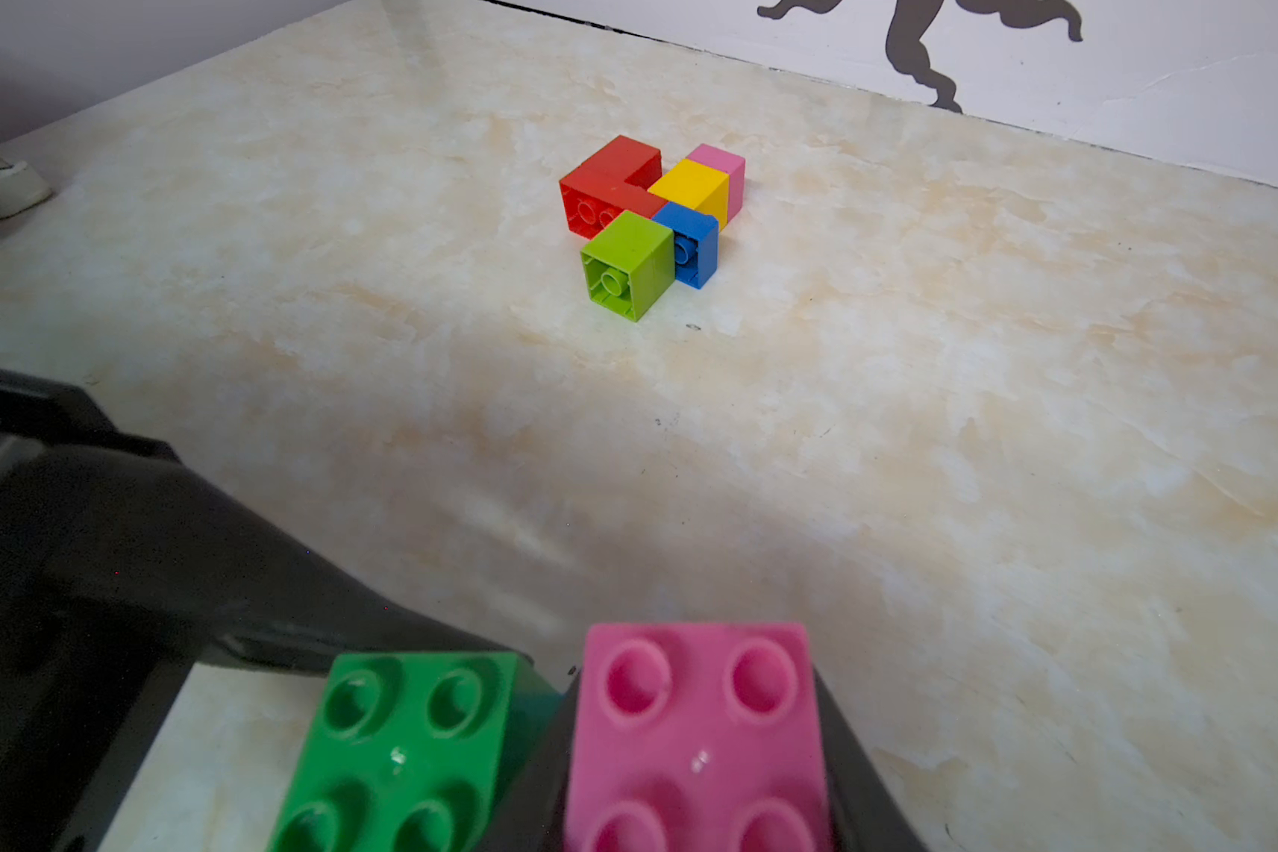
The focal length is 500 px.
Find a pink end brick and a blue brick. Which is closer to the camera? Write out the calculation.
Pink end brick: at (698, 763), depth ~ 6.2 cm
Blue brick: at (694, 225), depth ~ 26.3 cm
Compare the depths: 6.2 < 26.3
Answer: pink end brick
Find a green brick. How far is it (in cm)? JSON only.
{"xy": [629, 262], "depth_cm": 24.6}
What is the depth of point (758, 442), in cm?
22.6
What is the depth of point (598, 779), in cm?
6.2
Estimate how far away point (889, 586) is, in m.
0.191
